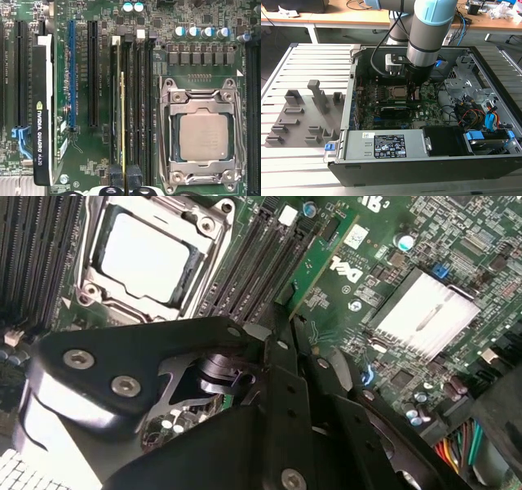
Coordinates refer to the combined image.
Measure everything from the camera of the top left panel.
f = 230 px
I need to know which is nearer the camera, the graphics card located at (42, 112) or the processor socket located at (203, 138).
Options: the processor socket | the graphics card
the graphics card
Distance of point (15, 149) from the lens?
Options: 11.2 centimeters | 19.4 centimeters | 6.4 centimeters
19.4 centimeters
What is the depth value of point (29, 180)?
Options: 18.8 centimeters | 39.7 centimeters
18.8 centimeters
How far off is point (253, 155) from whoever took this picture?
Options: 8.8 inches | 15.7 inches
8.8 inches
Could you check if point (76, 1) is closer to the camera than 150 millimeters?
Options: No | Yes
No
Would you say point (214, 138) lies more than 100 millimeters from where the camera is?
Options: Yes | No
Yes
